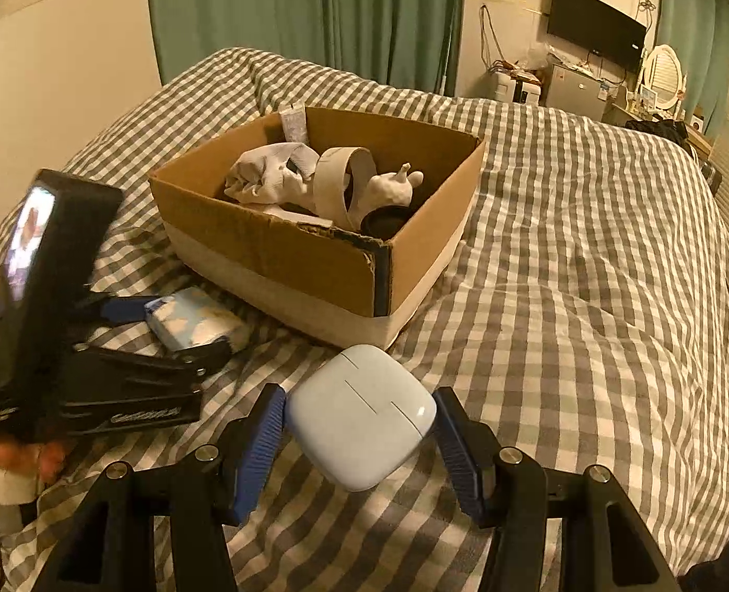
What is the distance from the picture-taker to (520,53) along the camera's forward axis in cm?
149.9

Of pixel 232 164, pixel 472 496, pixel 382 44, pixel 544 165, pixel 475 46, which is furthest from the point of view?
pixel 382 44

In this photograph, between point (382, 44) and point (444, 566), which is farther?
point (382, 44)

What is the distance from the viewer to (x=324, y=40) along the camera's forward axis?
68.98 inches

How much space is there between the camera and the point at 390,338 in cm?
18.6

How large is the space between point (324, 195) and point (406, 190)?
7.1cm

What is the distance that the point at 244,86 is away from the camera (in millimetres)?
412

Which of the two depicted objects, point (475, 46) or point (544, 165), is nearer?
point (544, 165)

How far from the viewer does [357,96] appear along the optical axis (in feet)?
1.395

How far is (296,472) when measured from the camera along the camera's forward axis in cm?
14.1

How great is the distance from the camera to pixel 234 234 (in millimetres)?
177

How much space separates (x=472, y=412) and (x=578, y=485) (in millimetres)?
70

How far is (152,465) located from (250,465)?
0.139 meters

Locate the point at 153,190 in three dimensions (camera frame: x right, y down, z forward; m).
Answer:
(-0.164, -0.085, 0.204)

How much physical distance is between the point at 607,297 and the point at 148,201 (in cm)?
43.3

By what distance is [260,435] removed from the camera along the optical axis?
84mm

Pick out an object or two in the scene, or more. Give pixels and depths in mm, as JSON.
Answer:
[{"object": "white rounded case", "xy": [363, 414], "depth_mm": 106}, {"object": "checked bedspread", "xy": [595, 281], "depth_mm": 213}, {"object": "pack", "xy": [191, 319], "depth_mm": 198}, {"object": "box", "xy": [317, 261], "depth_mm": 158}, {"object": "tape roll", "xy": [344, 182], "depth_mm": 263}]

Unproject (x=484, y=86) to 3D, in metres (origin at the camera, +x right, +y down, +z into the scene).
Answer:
(0.835, -1.458, 1.784)
